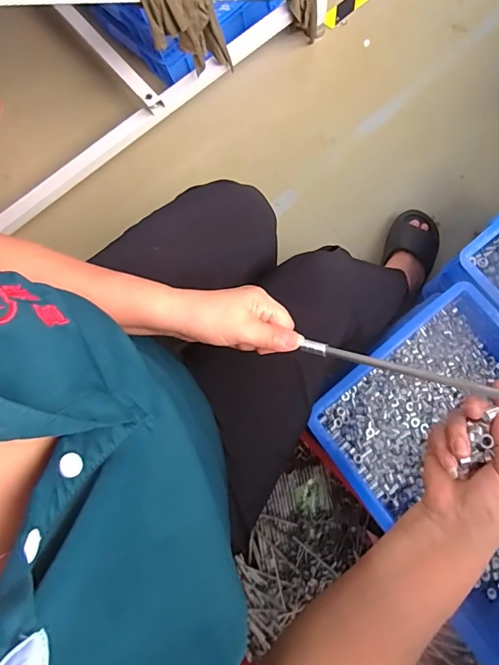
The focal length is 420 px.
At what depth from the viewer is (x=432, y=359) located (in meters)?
0.638

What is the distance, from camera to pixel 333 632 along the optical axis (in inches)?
14.40

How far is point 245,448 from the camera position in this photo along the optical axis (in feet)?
1.612

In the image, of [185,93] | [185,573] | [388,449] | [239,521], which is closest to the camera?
[185,573]

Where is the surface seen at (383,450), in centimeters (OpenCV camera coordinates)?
(19.9, 16.1, 62.0)

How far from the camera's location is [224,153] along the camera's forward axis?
0.966 m

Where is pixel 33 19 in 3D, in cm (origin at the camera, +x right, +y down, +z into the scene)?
(-51.2, -75.7, 95.9)

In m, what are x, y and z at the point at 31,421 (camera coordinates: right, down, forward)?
(-0.088, 0.033, 0.197)

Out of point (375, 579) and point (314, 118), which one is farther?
point (314, 118)

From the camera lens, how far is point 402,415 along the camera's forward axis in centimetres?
64.6

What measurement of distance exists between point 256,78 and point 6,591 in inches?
42.46

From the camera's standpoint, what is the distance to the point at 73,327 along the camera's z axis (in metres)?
0.275

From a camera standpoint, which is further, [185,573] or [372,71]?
[372,71]

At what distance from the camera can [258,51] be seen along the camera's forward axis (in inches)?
37.78

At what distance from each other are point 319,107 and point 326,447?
0.787 m

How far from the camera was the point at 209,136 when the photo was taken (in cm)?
96.4

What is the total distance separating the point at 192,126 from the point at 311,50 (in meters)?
0.370

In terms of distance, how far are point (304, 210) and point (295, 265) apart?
486mm

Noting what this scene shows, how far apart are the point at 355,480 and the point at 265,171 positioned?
69.9cm

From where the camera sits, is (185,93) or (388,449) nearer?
(388,449)

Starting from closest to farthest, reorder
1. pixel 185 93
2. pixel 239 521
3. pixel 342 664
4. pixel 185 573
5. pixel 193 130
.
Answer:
pixel 185 573, pixel 342 664, pixel 239 521, pixel 185 93, pixel 193 130

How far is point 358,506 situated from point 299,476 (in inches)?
4.30

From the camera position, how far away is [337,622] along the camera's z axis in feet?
1.208
